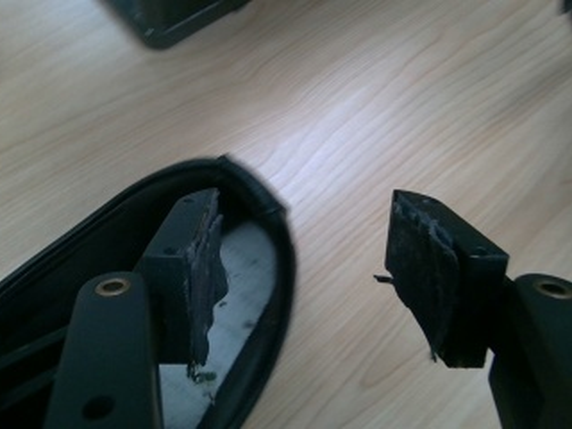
### Of the two, the spot at pixel column 547, row 345 and the spot at pixel column 361, row 131, which is closest to the camera?
The spot at pixel column 547, row 345

### is the camera less than 30 centimeters away from the black shoe rack at column 174, row 20
Yes

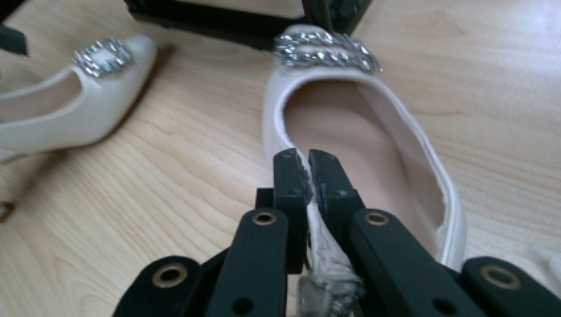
### Of the two, the spot at pixel column 119, row 36 and the rhinestone buckle at column 326, row 50, which is closest to the camera?
The rhinestone buckle at column 326, row 50

### is the camera less than 55 centimeters away from the spot at pixel column 152, row 98
Yes

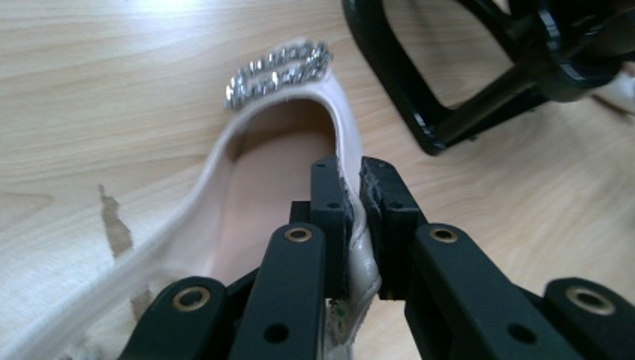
### Of the two, the sparkly buckle at column 279, row 71 and the spot at pixel column 520, row 282, which is closest to the camera?
The sparkly buckle at column 279, row 71

### is the camera less than 40 centimeters away from the pale heeled shoe at column 262, row 180
Yes

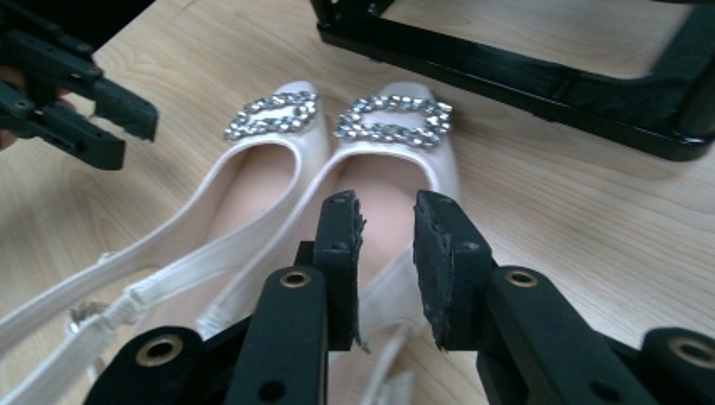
### Of the two, the spot at pixel column 493, row 132 and the spot at pixel column 548, row 346, which is closest to the camera?
The spot at pixel column 548, row 346

### is the camera less than 10 centimeters away from the spot at pixel column 248, row 157
No

